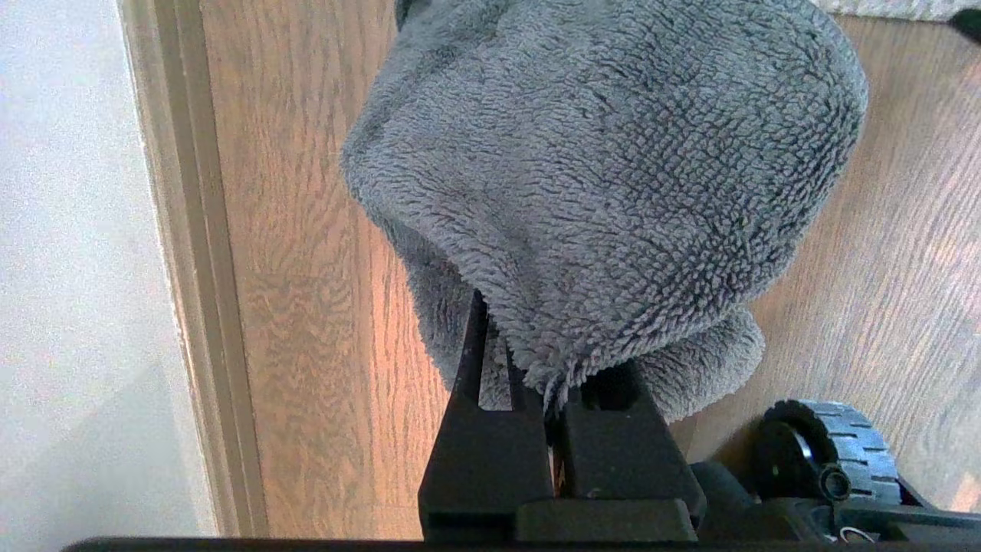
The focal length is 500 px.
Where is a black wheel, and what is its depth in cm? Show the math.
Position in the image: (818, 438)
Opposite edges: (754, 448), (890, 454)
Size in pixels = √((890 - 754)² + (454 - 448)²) = 136 px
Actual size ≈ 12.9 cm
Depth = focal length × actual size / size in pixels = 500 × 12.9 / 136 = 47.4 cm
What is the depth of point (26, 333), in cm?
32.9
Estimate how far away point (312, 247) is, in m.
0.491
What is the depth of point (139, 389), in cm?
43.3
